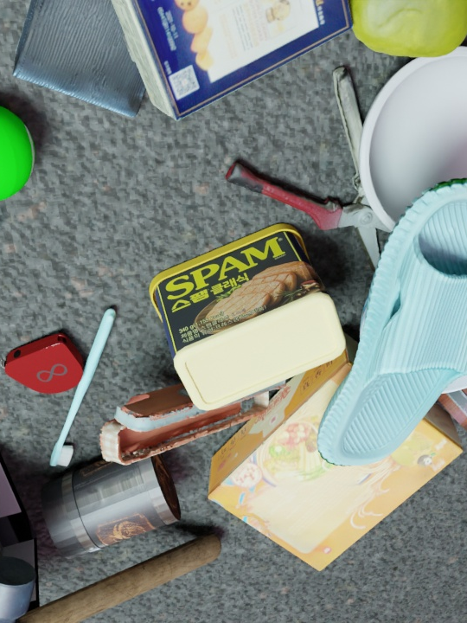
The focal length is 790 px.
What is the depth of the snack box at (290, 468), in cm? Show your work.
Opposite edges: (285, 550), (438, 407)
Actual size ~ 19.9 cm
Size in the image = sqrt((438 - 285)**2 + (550 - 407)**2) = 209 px
Distance = focal length * actual size / size in the image = 790 * 19.9 / 209 = 75.2 cm
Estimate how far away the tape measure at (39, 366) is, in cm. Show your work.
Opposite edges: (4, 361), (84, 361)
Actual size ~ 6.8 cm
Size in the image = 84 - 4 = 80 px
Distance = focal length * actual size / size in the image = 790 * 6.8 / 80 = 67.2 cm
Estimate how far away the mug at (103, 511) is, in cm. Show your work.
Opposite edges: (45, 525), (172, 479)
Actual size ~ 12.9 cm
Size in the image = sqrt((172 - 45)**2 + (525 - 479)**2) = 135 px
Distance = focal length * actual size / size in the image = 790 * 12.9 / 135 = 75.5 cm
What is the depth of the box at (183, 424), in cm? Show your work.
Opposite edges: (100, 447), (270, 389)
Actual size ~ 15.2 cm
Size in the image = sqrt((270 - 100)**2 + (447 - 389)**2) = 180 px
Distance = focal length * actual size / size in the image = 790 * 15.2 / 180 = 66.7 cm
